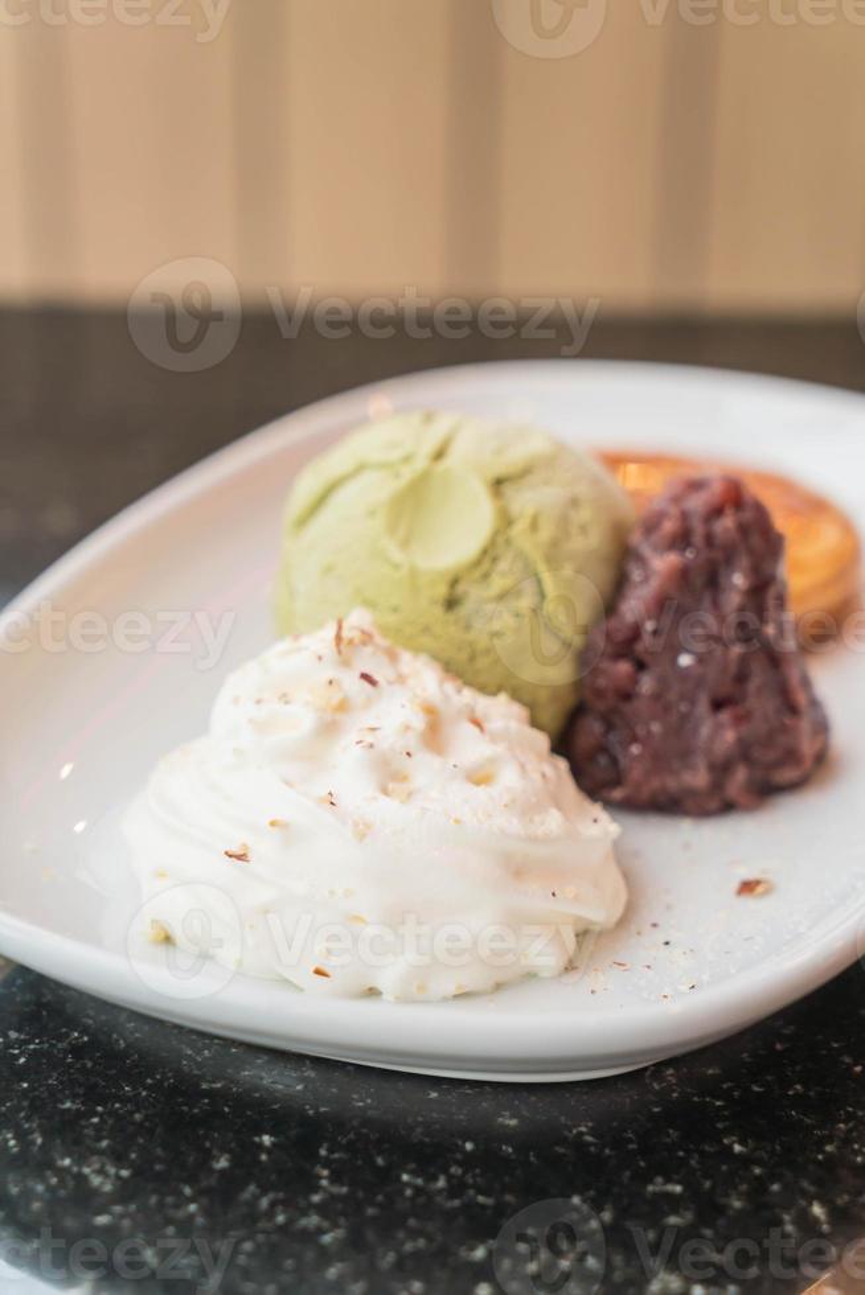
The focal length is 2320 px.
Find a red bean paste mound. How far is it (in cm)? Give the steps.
Position in the image: (697, 664)
Edges: (684, 812), (716, 479)
Size in pixels = √((716 - 684)² + (812 - 479)²) = 335 px
Actual size ≈ 5.4 cm
Distance from the camera = focal length × actual size / size in pixels = 2320 × 5.4 / 335 = 37.4 cm
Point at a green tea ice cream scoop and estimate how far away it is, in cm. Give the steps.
Position in the image: (459, 550)
Edges: (290, 497), (610, 595)
Size in pixels = √((610 - 290)² + (595 - 497)²) = 335 px
Actual size ≈ 5.6 cm
Distance from the camera = focal length × actual size / size in pixels = 2320 × 5.6 / 335 = 38.8 cm
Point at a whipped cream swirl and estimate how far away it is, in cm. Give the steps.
Position in the image: (372, 829)
Edges: (150, 789), (618, 872)
Size in pixels = √((618 - 150)² + (872 - 789)²) = 475 px
Actual size ≈ 6.7 cm
Distance from the camera = focal length × actual size / size in pixels = 2320 × 6.7 / 475 = 32.7 cm
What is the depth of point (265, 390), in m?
0.571
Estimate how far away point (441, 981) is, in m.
0.313
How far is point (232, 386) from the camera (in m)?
0.574
